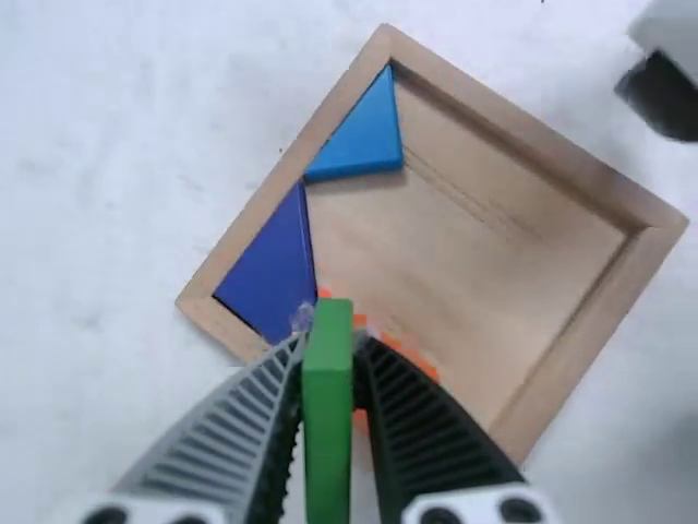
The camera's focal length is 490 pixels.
viewer distance to the light blue triangle at pixel column 360, row 131 (inches): 6.9
the square wooden tray at pixel column 534, row 141–the light blue triangle at pixel column 360, row 131 distance (inches): 2.4
lens-to-square wooden tray at pixel column 534, row 141 distance (inches): 6.6
depth at the surface at column 17, row 440 (inches): 7.2
